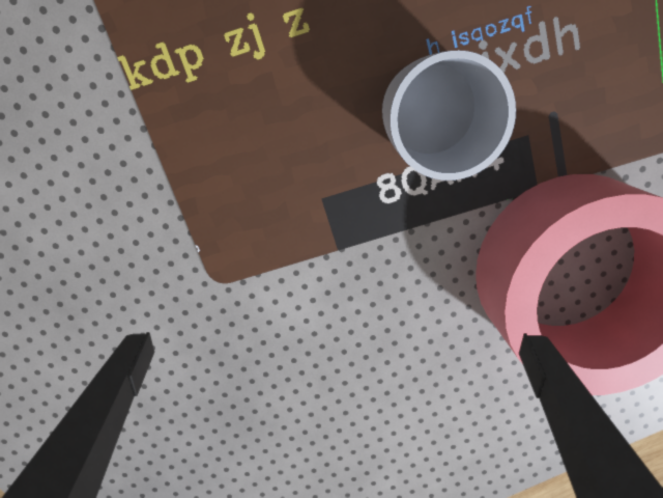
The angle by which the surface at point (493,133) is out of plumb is 1°.
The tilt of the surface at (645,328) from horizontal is 90°.
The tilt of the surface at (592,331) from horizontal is 90°.
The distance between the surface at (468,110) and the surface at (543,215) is 64mm.
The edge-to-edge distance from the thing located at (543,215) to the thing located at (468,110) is 41mm.
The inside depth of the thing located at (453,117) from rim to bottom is 42mm.
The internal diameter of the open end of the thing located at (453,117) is 48mm.
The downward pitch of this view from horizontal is 71°.
